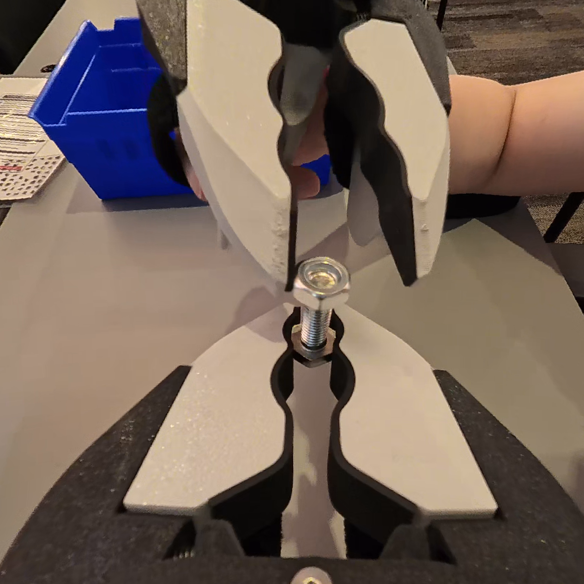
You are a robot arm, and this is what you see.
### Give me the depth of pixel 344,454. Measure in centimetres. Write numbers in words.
seven centimetres

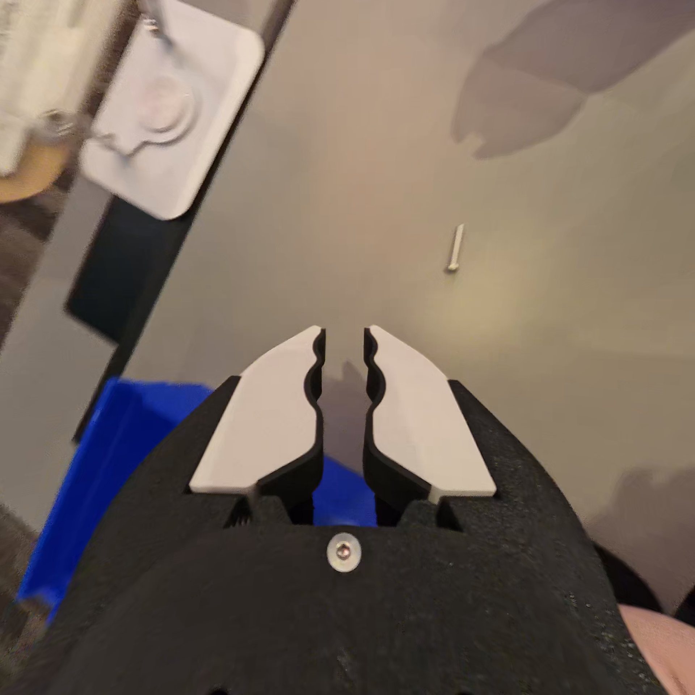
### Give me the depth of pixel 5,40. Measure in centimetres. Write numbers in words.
seventeen centimetres

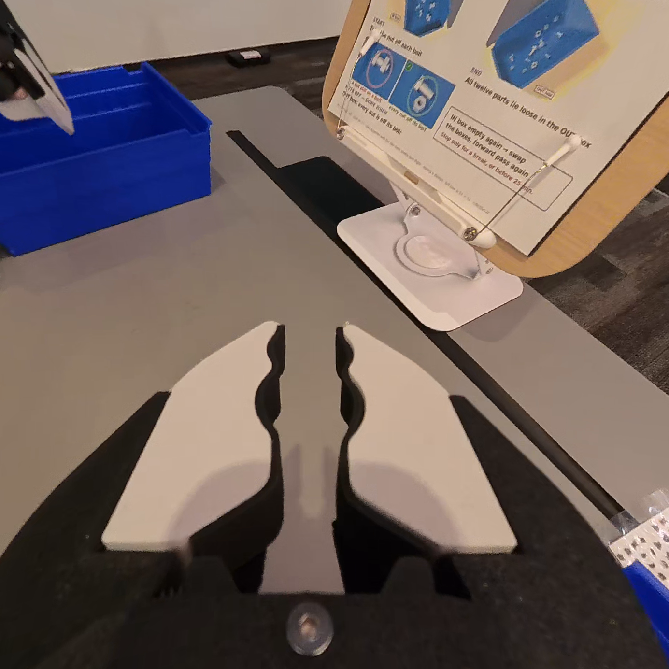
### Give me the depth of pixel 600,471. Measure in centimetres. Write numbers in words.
thirty-eight centimetres

